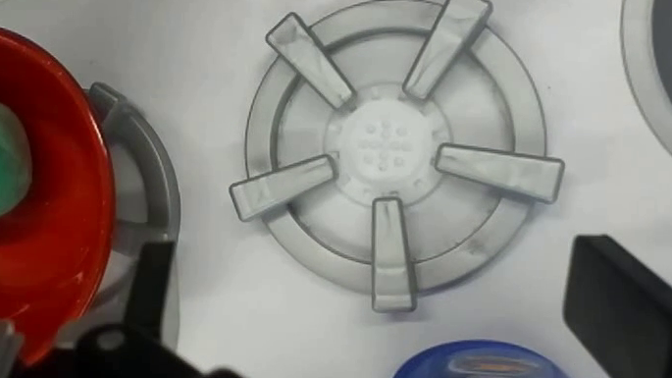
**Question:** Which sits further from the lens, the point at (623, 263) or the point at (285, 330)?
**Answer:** The point at (285, 330)

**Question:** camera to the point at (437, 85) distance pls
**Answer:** Approx. 31.0 cm

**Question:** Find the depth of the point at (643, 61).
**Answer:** Approx. 29.7 cm

